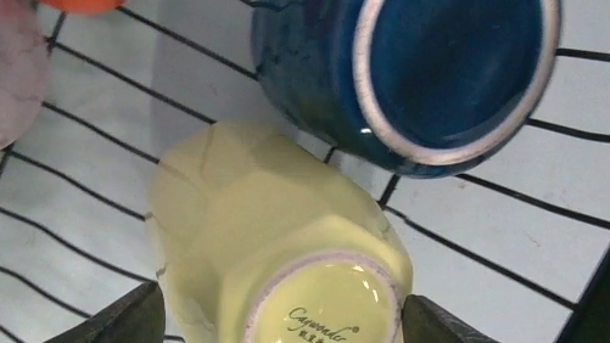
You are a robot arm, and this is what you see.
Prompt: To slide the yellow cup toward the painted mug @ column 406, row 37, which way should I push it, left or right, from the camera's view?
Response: Right.

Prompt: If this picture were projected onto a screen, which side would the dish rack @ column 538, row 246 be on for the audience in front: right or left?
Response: Right.

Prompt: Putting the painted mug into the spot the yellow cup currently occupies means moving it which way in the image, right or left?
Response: Left.

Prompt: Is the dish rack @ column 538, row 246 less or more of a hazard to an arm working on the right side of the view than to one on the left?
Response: More.

